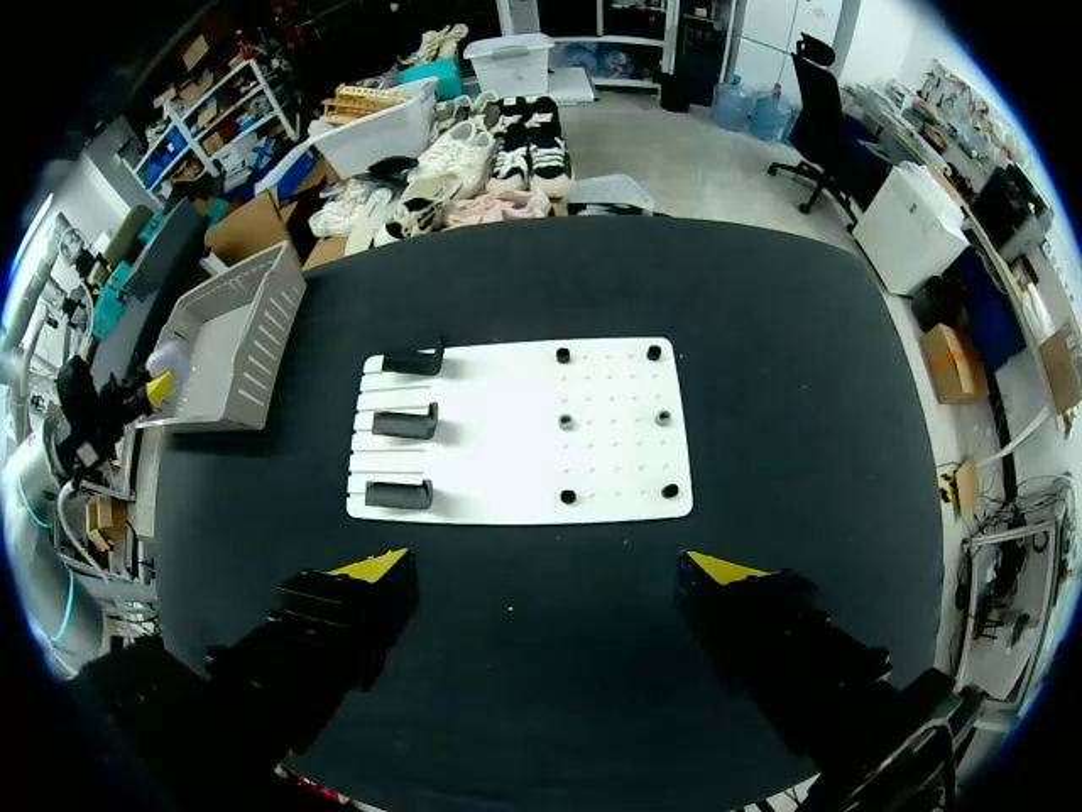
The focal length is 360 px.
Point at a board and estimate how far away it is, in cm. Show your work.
Pixel: (526, 432)
Edges: (514, 342), (520, 525)
Size in the image = sqrt((520 - 514)^2 + (525 - 342)^2) = 183 px
Physical size ≈ 16.0 cm
Depth = focal length * physical size / size in the image = 360 * 16.0 / 183 = 31.5 cm
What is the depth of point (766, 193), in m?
1.44
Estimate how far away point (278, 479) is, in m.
0.30
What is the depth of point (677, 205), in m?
1.40
